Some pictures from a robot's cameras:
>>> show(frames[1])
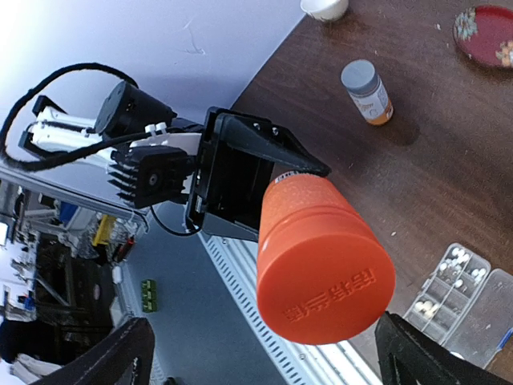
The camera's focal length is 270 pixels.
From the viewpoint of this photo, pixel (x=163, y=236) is 704mm away.
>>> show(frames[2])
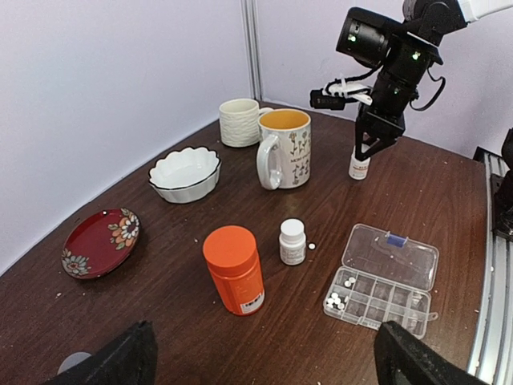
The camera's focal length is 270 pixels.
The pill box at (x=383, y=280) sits 307mm from the camera.
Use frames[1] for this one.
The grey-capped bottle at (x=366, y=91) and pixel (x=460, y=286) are 287mm apart.
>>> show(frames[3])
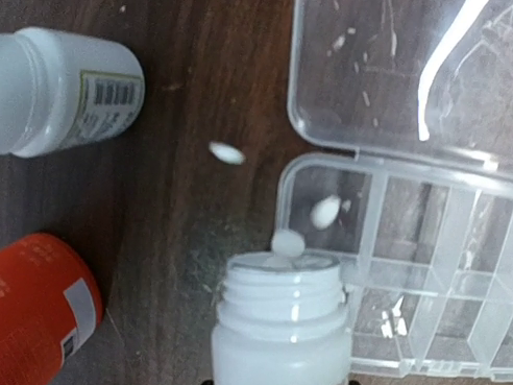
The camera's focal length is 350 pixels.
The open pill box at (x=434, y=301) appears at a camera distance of 105mm.
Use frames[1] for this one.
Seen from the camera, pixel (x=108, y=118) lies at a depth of 216mm.
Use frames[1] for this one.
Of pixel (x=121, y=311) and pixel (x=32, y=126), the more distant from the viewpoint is pixel (x=121, y=311).
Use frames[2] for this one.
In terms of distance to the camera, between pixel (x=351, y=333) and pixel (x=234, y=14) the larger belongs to pixel (x=234, y=14).
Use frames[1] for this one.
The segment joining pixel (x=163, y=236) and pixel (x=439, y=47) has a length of 775mm.
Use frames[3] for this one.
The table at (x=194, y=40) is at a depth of 102mm.
